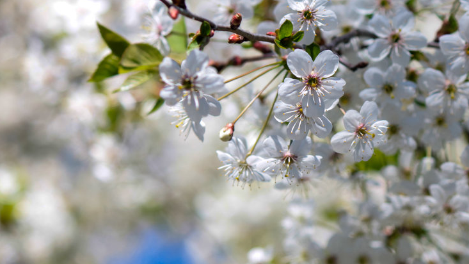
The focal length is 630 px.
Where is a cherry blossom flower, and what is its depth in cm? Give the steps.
Pixel: (192, 84)
Edges: (166, 57), (218, 113)
Apparent size = sqrt((218 - 166)^2 + (113 - 57)^2) = 76 px
True size: about 2.9 cm
Depth = focal length * true size / apparent size = 630 * 2.9 / 76 = 24.0 cm
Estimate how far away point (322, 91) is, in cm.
23.6
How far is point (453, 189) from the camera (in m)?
0.28
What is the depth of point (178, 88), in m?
0.23
